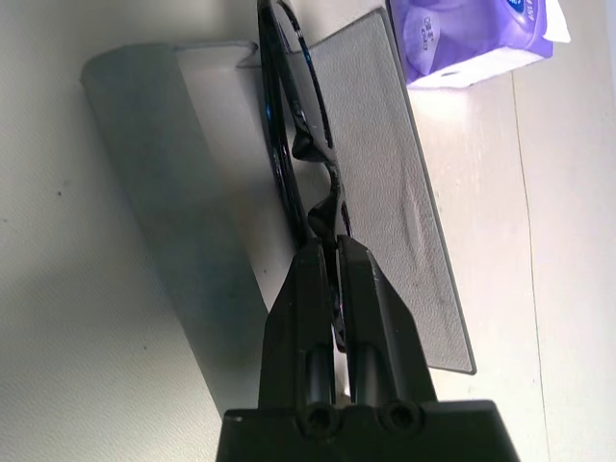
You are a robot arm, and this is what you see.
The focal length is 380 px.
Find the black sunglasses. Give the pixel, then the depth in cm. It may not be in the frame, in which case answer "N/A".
(297, 145), 14 cm
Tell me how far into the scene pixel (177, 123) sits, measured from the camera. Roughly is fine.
About 11 cm
